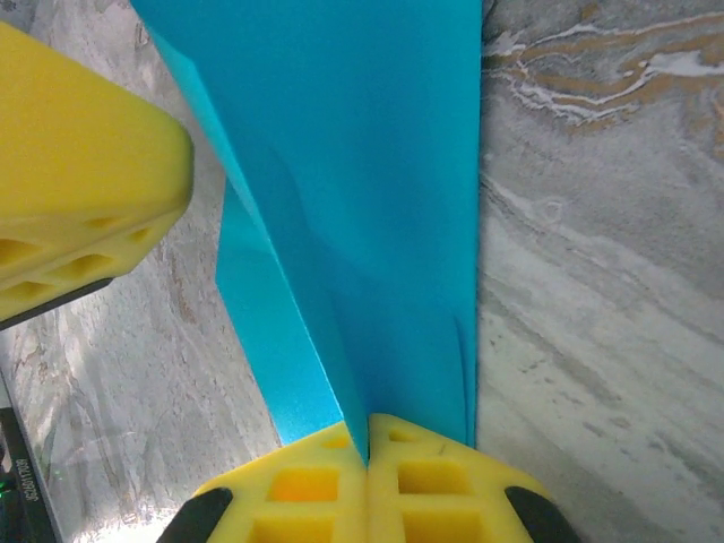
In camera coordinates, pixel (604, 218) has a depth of 7cm.
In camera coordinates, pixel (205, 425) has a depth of 15cm.
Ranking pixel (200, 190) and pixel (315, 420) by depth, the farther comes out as pixel (200, 190).
